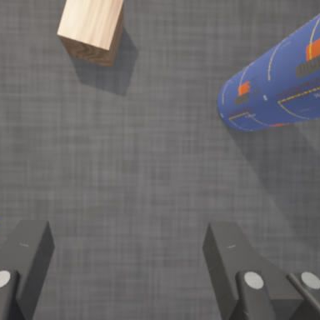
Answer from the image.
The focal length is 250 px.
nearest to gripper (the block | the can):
The can
